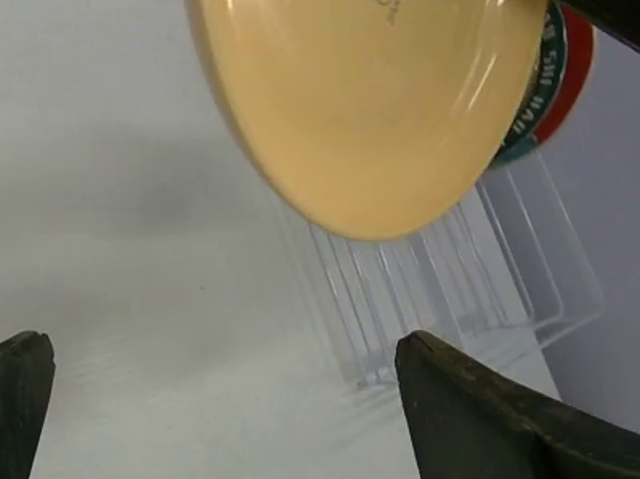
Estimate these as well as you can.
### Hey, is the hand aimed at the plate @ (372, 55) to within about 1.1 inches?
no

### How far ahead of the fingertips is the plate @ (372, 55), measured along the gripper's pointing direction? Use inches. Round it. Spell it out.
five inches

